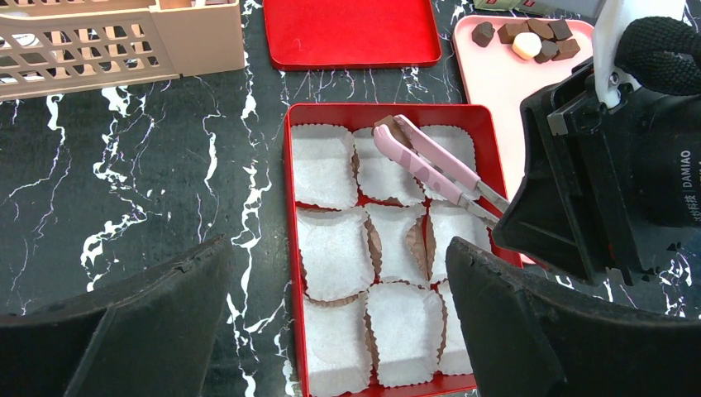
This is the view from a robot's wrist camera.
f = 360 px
Operator: How far are the tips of the gripper jaws from the tweezers at 400,140?
Robot: 158 millimeters
Operator: On which side, left or right, of the fingers is the red box at 356,116?
Robot: right
Operator: Based on this wrist cam shot, is the pink tray at 503,78 left of where the TCP is now? Write 1 for yes and 0 for no.
Robot: 0
Operator: What's the approach-axis offset to the pink tray at 503,78 from the fingertips?
Robot: 314 millimeters
Operator: How far should the end effector advance along its axis to be level with the red box at 356,116?
Robot: 202 millimeters
